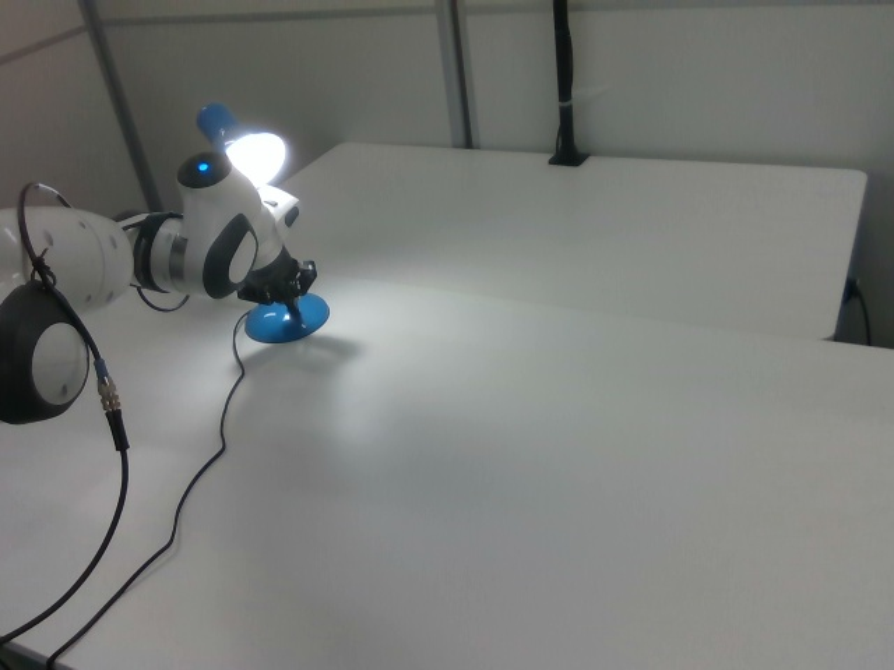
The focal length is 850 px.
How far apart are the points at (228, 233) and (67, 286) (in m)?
0.296
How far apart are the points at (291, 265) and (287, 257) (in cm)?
2.5
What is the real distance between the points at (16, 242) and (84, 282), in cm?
7.9
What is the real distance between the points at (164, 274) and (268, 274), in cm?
19.1
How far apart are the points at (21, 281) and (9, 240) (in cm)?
3.8
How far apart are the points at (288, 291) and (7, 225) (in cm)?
57.9
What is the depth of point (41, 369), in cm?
68.2
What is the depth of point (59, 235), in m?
0.785
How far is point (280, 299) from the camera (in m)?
1.333
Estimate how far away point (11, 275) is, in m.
0.740
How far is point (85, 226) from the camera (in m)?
0.823
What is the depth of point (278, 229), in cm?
118.8
